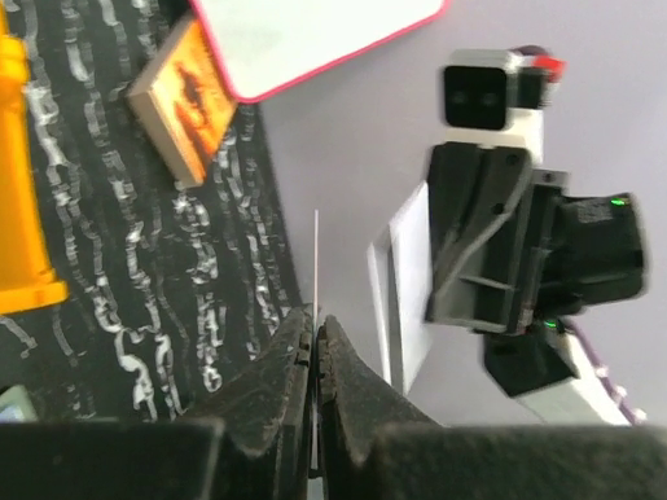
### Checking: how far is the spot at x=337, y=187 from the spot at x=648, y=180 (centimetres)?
38.9 cm

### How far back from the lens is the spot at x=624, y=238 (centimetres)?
35.4 cm

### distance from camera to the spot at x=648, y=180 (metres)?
0.681 m

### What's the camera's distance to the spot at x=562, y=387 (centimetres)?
41.9 cm

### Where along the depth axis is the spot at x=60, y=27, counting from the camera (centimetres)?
41.0 cm

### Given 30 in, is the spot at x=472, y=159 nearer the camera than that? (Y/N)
Y

